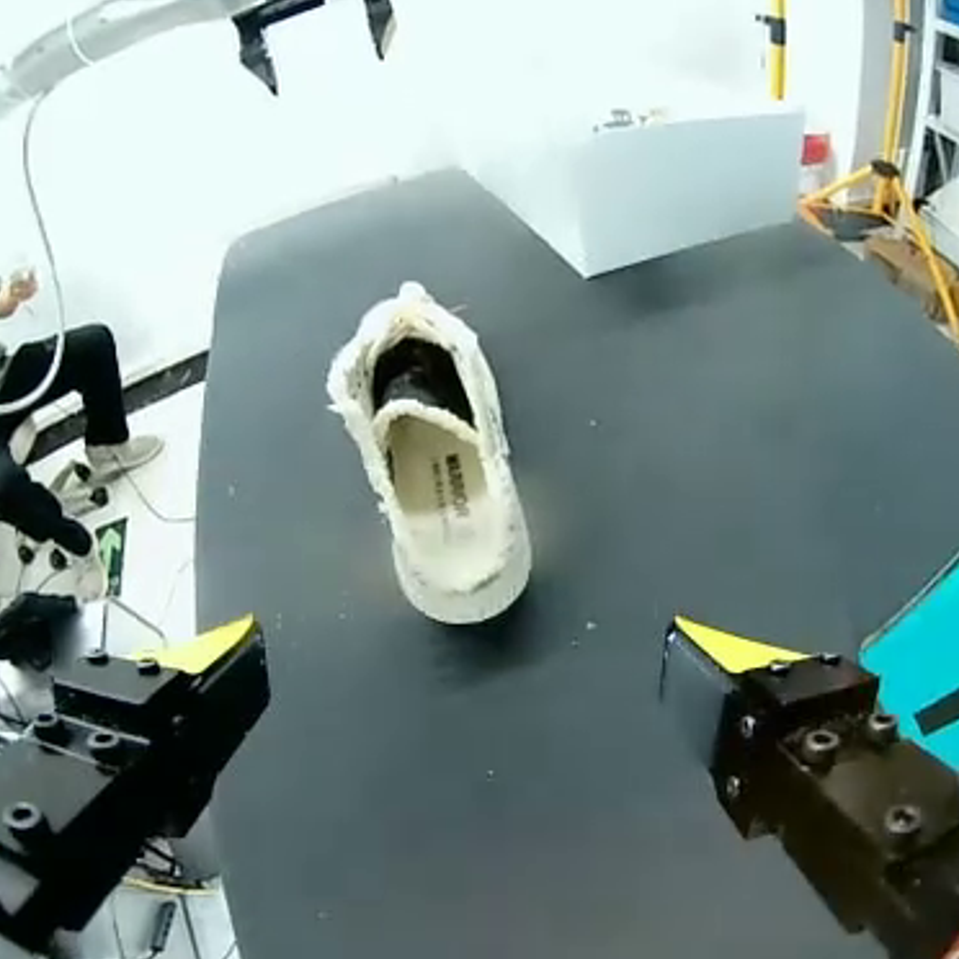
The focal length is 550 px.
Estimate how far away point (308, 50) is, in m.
1.13
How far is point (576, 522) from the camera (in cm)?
32.5
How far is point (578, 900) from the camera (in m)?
0.18
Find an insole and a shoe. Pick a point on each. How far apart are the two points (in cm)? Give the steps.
Insole: at (442, 485), depth ≈ 32.5 cm
Shoe: at (411, 382), depth ≈ 33.3 cm
Offset in the image plane ≈ 6.6 cm
Depth offset = 33.3 - 32.5 = 0.8 cm
Straight-line distance = √(offset in the image plane² + depth offset²) = √(6.6² + 0.8²) = 6.6 cm
